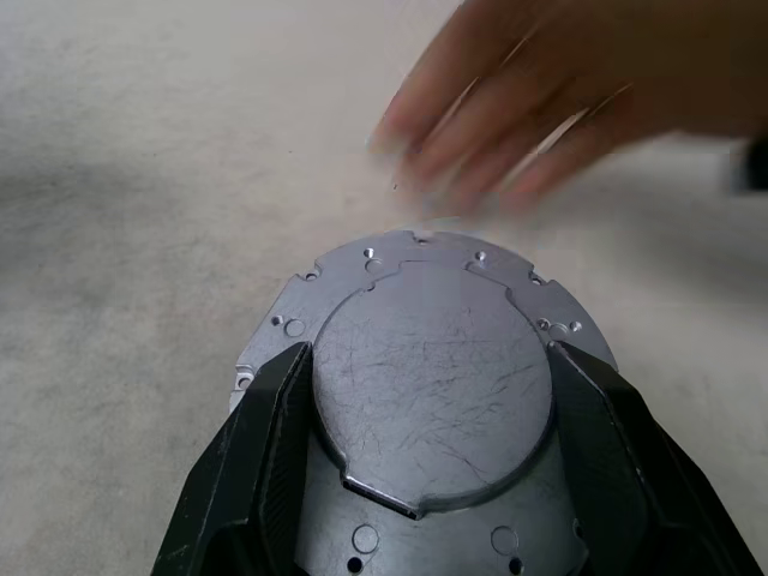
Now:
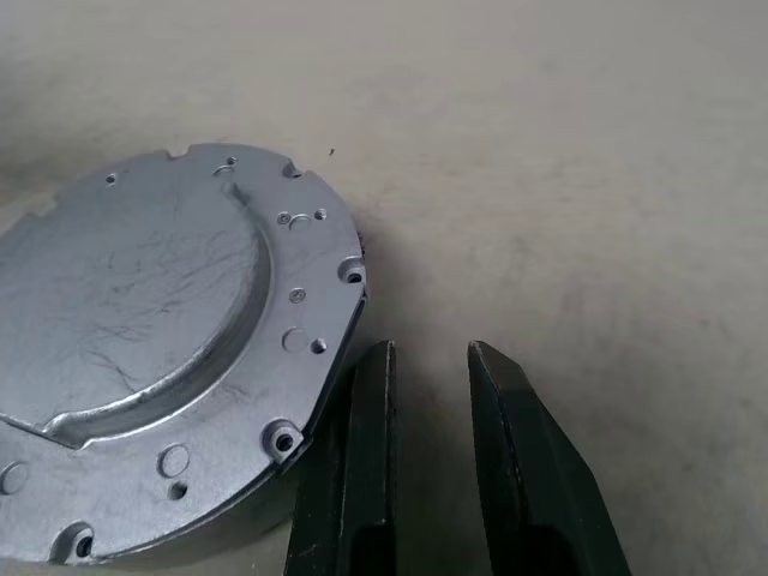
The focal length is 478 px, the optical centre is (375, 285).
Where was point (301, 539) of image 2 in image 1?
on the gripper
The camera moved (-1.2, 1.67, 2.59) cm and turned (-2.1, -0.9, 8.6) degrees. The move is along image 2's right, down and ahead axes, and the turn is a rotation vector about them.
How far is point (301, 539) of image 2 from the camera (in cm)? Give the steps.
Match in image 1: it moves with the camera, so can't triangulate
Depth ≈ 6.0 cm
